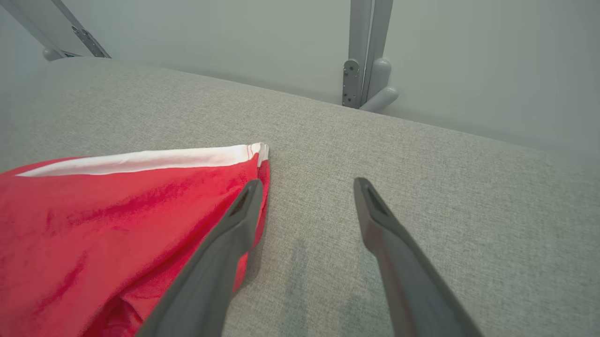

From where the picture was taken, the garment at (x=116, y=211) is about 19 cm away.
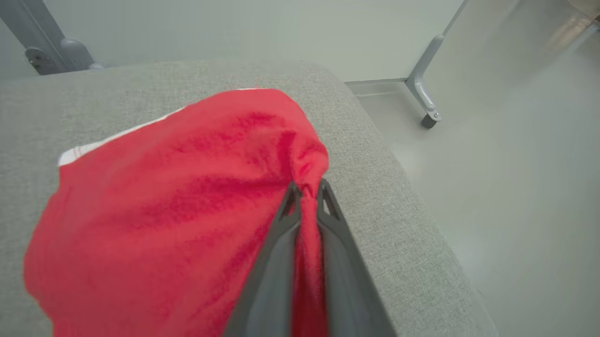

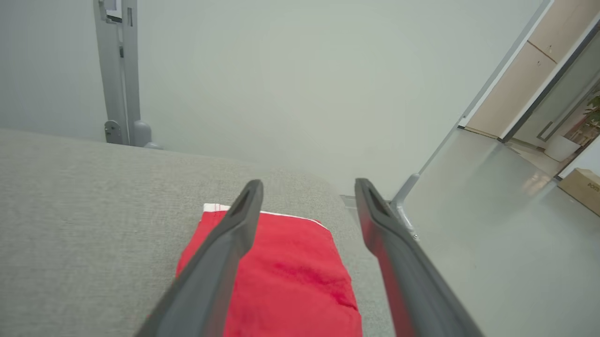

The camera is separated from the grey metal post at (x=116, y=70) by 52 cm.
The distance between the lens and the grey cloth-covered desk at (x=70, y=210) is 23 cm.
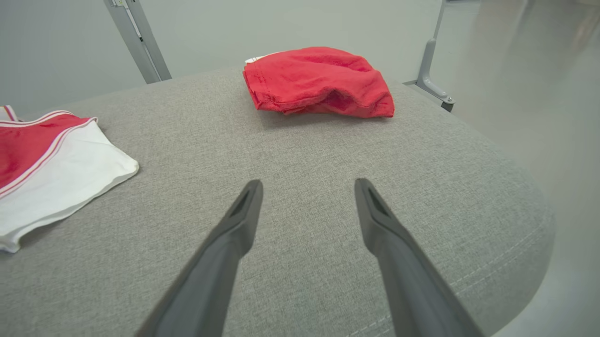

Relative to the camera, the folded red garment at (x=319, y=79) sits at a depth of 24 cm.
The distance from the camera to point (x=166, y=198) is 20 cm.
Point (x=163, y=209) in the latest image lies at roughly 19 cm from the camera.
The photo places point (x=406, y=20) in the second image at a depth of 62 cm.
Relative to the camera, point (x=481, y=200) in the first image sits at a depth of 21 cm.
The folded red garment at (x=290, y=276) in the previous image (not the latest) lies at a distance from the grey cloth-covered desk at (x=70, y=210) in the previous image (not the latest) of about 24 cm.
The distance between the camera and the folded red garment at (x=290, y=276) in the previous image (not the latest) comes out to 21 cm.
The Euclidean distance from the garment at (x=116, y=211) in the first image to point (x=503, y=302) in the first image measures 31 cm.
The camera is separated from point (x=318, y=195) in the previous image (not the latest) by 41 cm.
